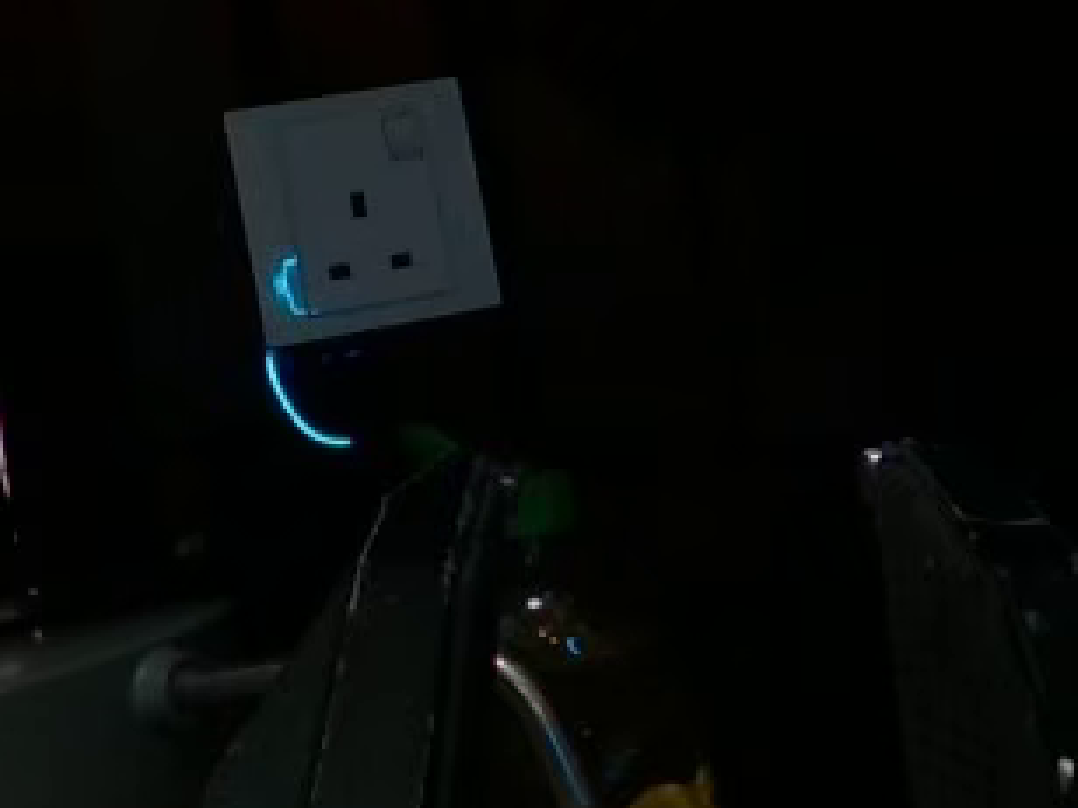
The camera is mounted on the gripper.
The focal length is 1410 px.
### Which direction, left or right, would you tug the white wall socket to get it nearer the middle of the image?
Right.

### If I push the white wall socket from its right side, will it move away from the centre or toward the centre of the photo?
Away from the centre.

